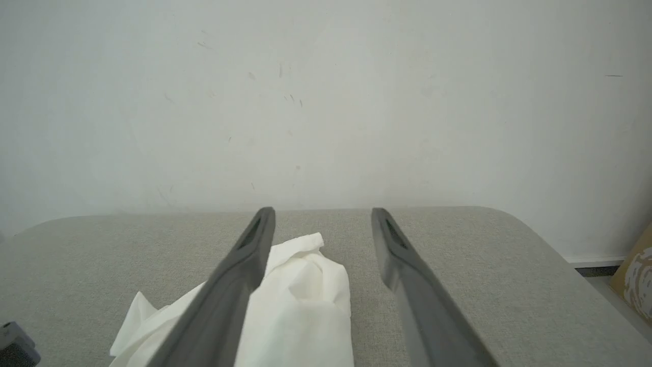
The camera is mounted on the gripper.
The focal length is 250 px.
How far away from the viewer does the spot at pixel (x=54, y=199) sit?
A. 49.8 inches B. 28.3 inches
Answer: B
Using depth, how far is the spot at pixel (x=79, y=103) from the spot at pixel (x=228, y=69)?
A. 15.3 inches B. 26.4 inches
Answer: A
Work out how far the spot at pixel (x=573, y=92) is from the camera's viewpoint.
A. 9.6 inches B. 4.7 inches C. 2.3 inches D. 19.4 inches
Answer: D
